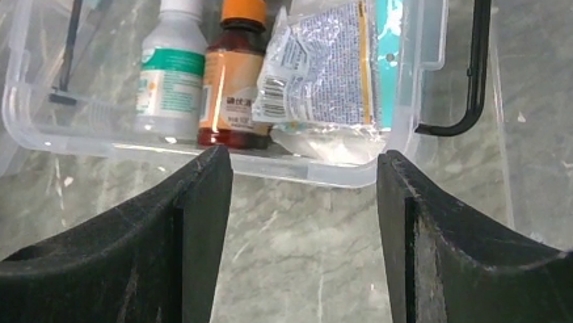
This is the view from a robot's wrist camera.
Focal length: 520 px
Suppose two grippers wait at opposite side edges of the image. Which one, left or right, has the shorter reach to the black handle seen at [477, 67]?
Right
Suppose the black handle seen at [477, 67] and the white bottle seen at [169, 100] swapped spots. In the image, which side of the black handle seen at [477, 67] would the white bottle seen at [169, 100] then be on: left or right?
Right
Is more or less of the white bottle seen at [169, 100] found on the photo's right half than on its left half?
Less
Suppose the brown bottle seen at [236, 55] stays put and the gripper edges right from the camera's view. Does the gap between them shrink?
No
